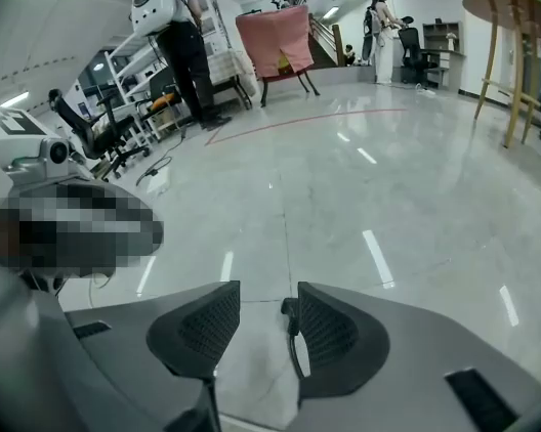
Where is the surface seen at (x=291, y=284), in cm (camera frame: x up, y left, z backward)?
(-9.5, -2.9, -20.6)

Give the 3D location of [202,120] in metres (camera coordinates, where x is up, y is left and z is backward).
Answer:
(0.890, 0.642, -1.227)

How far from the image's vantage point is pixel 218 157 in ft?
1.985

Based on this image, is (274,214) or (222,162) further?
(222,162)

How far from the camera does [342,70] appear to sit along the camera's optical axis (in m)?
1.873

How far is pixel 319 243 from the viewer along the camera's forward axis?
9.33 inches

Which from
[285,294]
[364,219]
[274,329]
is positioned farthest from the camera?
[364,219]

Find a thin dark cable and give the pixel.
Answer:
(291,324)

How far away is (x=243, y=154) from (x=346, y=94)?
1287 millimetres

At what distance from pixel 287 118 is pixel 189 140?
803 mm

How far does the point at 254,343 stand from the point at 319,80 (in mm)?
3224

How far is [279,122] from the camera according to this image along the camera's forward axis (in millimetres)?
769

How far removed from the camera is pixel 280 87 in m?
2.088

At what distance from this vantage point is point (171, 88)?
56.23 inches

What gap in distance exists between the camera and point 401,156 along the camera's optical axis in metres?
0.332

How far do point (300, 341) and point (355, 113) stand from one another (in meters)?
0.936

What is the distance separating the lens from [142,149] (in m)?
1.324

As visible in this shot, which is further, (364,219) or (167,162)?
(167,162)
